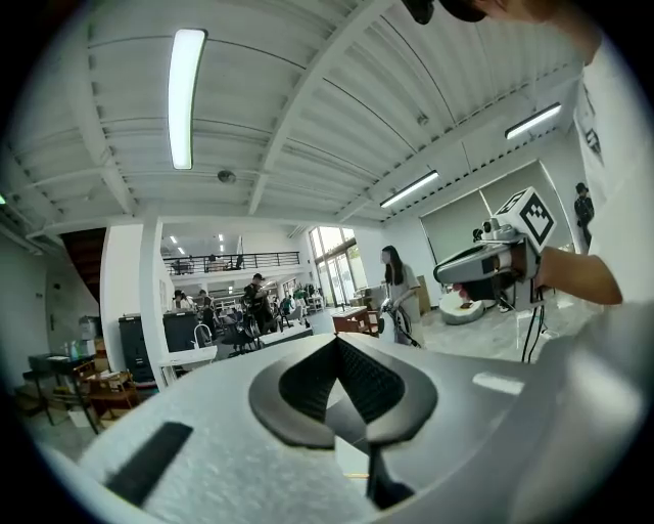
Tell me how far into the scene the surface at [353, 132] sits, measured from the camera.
About 1545 millimeters from the camera.
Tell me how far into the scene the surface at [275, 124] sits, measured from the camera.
About 1239 millimeters from the camera.
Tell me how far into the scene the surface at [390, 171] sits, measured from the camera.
About 2407 millimeters from the camera.
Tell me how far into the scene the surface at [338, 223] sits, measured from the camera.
About 3577 millimeters from the camera.
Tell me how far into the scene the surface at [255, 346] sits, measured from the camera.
About 2815 millimeters from the camera.
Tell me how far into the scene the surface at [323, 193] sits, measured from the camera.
About 2712 millimeters from the camera.
